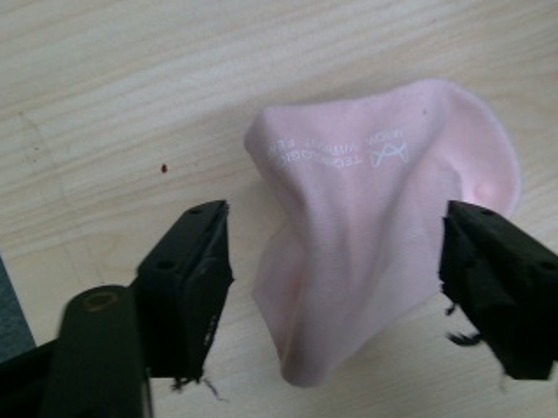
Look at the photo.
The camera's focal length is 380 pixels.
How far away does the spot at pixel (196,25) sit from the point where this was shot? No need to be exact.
15 centimeters
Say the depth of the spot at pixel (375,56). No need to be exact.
15 centimeters
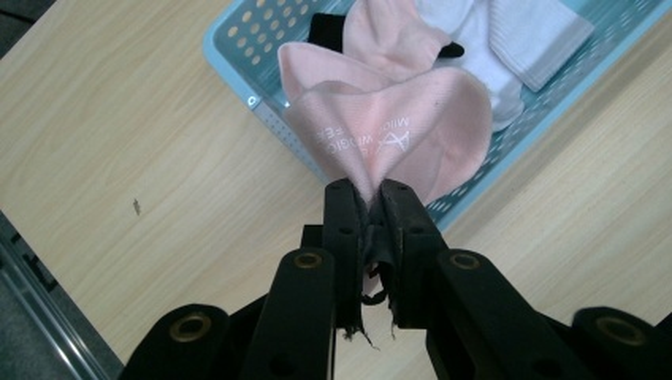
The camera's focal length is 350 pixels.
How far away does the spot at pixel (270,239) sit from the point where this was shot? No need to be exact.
32 centimeters
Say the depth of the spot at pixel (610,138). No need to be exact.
29 centimeters
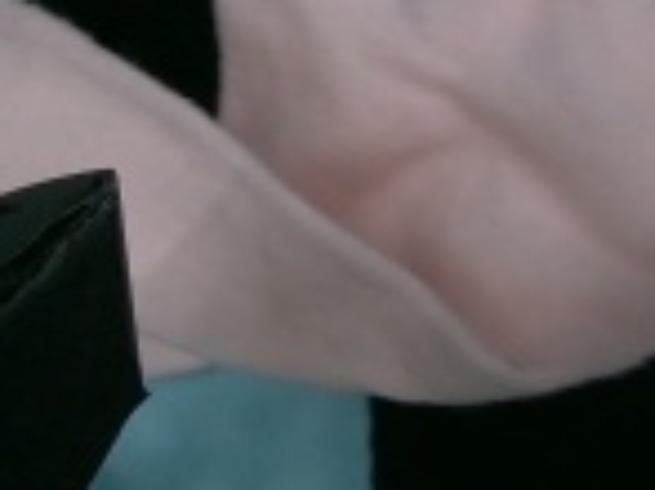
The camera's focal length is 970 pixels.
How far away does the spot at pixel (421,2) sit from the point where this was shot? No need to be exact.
12 centimeters
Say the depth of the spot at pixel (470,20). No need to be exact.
12 centimeters
